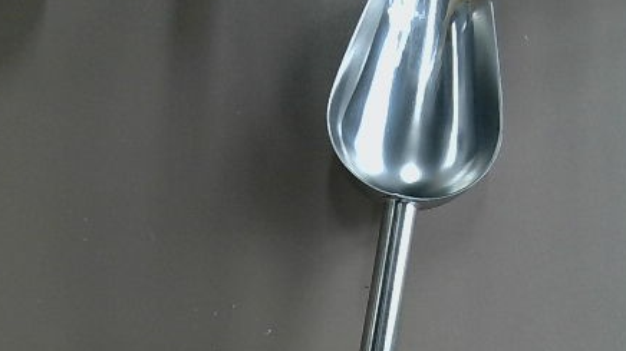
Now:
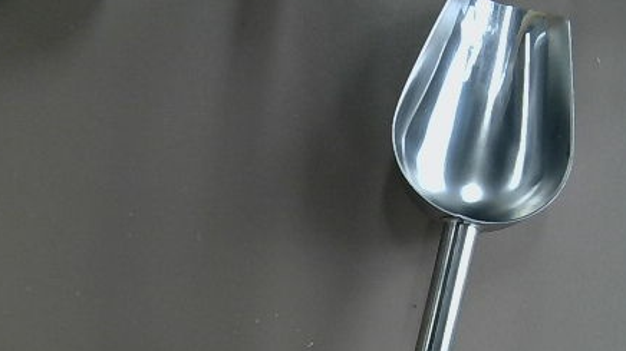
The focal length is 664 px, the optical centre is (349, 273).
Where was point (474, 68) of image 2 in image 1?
[404, 53]
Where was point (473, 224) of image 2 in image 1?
[411, 201]
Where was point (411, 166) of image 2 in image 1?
[349, 151]
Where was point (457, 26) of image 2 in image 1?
[384, 14]
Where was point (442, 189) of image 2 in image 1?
[381, 171]
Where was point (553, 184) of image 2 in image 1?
[485, 158]
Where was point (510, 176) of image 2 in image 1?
[446, 155]
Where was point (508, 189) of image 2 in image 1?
[445, 167]
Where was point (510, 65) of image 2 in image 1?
[439, 48]
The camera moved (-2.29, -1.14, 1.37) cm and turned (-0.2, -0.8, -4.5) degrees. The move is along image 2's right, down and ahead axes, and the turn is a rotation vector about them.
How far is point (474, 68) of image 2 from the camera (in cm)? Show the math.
In image 1: (404, 53)
Lens distortion: small
With the camera's turn undone = (404, 53) rotated by (0.2, 0.8, 4.5) degrees = (431, 55)
Parallax in x = 431 − 474 = -43 px
Pixels from centre = 431 − 349 = 82 px
Depth = (focal length × move right − pixels from centre × move ahead) / parallax = (664 × (-2.29) − 82 × 1.37) / (-43) = (-1520.56 − 112.34) / (-43) = -1632.9 / (-43) = 38.0 cm
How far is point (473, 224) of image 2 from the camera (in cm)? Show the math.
In image 1: (411, 201)
Lens distortion: small
With the camera's turn undone = (411, 201) rotated by (0.2, 0.8, 4.5) degrees = (426, 204)
Parallax in x = 426 − 473 = -47 px
Pixels from centre = 426 − 349 = 77 px
Depth = (focal length × move right − pixels from centre × move ahead) / parallax = (664 × (-2.29) − 77 × 1.37) / (-47) = (-1520.56 − 105.49) / (-47) = -1626.05 / (-47) = 34.6 cm
